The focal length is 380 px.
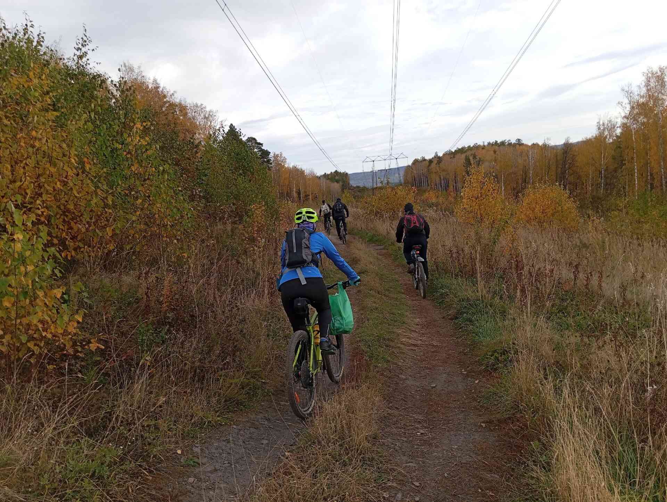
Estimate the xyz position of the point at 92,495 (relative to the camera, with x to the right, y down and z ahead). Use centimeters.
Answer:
(-160, 162, 251)

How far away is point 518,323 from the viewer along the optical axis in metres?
5.52

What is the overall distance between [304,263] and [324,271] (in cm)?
682

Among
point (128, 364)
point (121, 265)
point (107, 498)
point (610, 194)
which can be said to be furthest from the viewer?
point (610, 194)

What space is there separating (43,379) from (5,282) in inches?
42.8

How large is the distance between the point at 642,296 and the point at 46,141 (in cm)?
856

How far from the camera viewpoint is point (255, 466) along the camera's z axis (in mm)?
3201

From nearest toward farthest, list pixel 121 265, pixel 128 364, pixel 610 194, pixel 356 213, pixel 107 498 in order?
pixel 107 498 < pixel 128 364 < pixel 121 265 < pixel 356 213 < pixel 610 194

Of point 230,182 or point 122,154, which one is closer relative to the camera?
point 122,154

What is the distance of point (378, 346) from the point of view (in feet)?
19.7

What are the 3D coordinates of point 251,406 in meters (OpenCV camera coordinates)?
(-0.91, 1.73, 4.19)

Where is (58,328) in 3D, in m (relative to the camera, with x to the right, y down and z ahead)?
(-2.21, 0.63, 3.04)

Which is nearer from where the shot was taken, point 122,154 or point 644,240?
point 122,154

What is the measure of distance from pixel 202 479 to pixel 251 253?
20.0ft

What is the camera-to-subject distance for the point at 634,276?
20.0ft

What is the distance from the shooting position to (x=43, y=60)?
18.0 feet

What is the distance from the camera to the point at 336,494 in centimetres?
278

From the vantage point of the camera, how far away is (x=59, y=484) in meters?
2.46

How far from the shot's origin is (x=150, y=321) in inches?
172

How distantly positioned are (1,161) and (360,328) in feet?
17.8

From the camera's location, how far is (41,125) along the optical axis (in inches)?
152

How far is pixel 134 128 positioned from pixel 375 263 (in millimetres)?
8555
